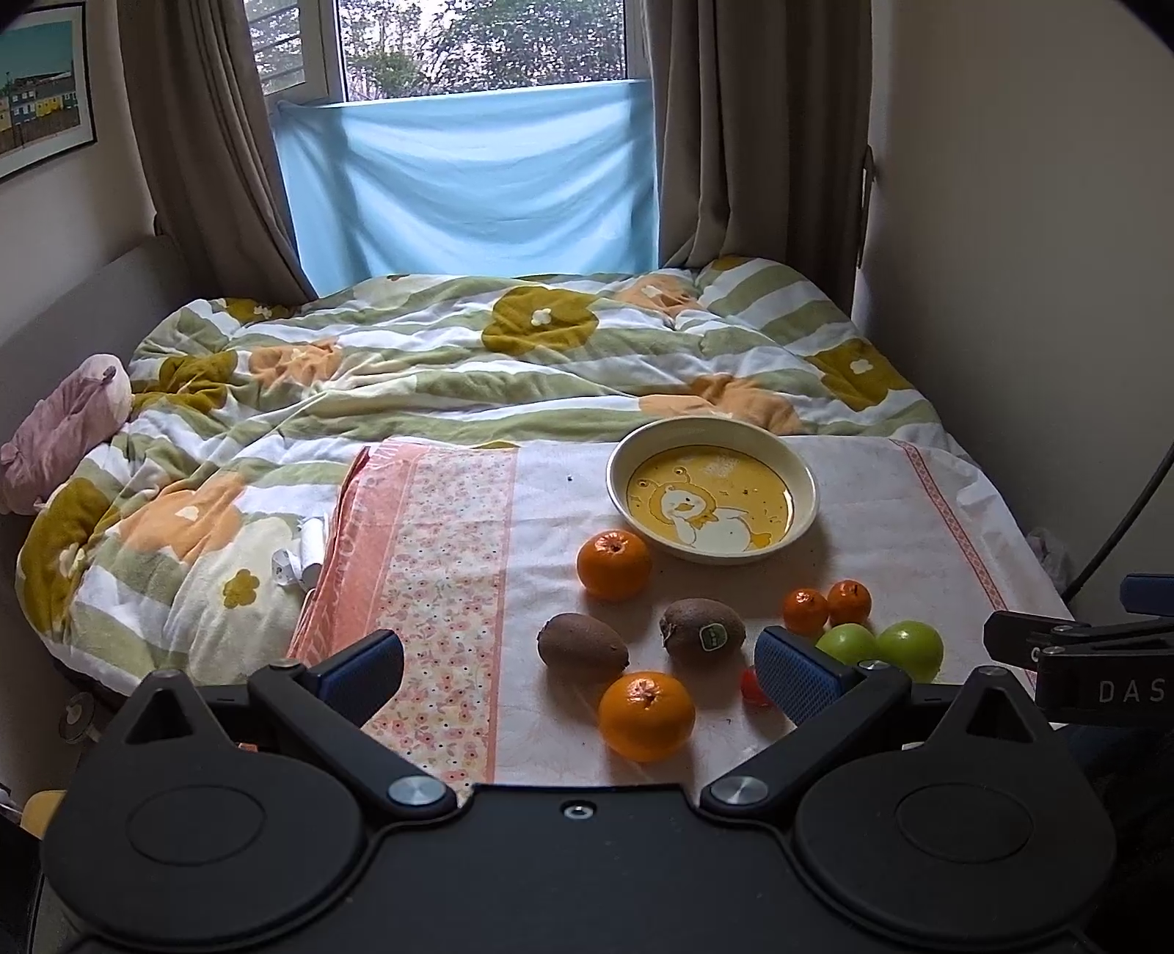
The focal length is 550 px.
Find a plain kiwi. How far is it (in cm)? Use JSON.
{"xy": [577, 643], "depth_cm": 37.4}
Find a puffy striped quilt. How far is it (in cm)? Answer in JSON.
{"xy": [144, 568], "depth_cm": 66.7}
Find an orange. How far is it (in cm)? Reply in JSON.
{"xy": [646, 710], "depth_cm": 32.0}
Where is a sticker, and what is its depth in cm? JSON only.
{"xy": [715, 637], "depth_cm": 37.1}
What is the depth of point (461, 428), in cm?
95.7
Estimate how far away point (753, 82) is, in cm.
101.1
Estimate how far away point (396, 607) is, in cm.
44.2
